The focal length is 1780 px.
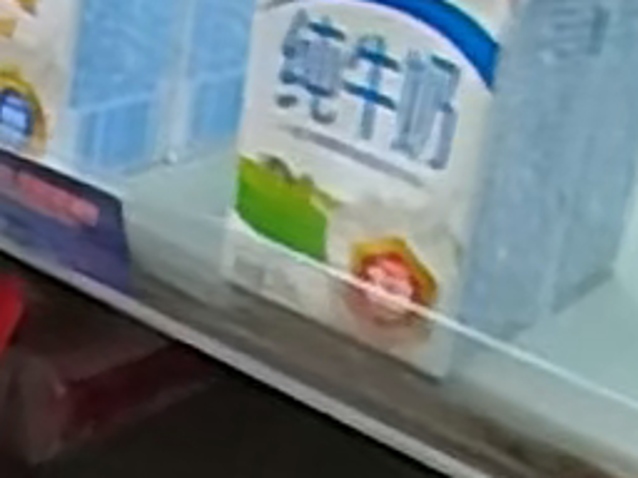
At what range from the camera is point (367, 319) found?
395mm

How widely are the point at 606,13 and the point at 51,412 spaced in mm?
299

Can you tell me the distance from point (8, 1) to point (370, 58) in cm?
10.9

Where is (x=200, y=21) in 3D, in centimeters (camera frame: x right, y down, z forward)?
(-3.1, -5.7, 47.0)

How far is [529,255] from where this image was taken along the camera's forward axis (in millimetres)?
406

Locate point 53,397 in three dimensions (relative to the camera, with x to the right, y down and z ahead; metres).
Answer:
(-0.092, 0.055, 0.618)

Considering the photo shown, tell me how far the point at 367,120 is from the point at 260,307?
0.059 metres

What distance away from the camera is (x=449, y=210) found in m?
0.375

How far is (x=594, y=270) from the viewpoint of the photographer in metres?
0.446

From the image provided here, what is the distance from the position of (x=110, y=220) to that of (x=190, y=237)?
2.6 centimetres

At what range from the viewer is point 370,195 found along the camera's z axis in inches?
15.35

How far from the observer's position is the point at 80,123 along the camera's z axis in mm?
445

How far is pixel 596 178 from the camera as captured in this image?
42.6 cm

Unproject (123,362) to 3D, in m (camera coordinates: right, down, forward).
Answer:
(-0.068, 0.043, 0.623)

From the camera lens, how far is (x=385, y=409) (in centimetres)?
40.8

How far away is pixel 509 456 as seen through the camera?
0.389 meters
